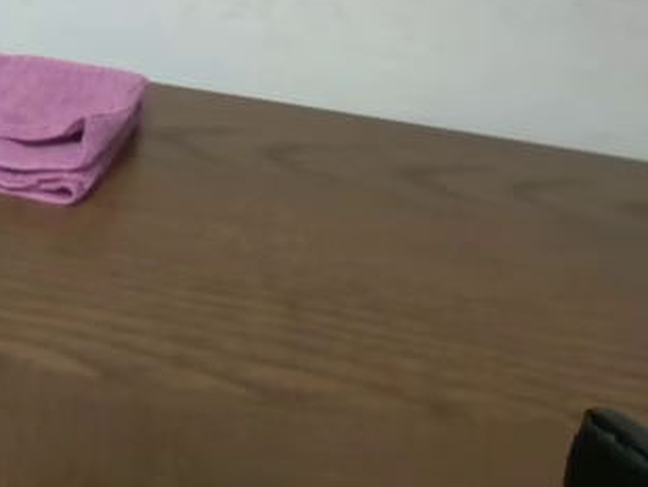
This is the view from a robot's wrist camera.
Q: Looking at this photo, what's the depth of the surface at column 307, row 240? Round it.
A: Maybe 45 cm.
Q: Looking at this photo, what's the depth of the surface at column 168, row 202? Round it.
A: Maybe 45 cm.
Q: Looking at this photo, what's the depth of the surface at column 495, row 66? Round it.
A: Maybe 64 cm.
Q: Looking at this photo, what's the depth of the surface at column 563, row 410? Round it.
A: Maybe 38 cm.
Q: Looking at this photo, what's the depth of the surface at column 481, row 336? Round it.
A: Maybe 41 cm.
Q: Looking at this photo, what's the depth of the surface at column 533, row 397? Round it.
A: Maybe 38 cm.
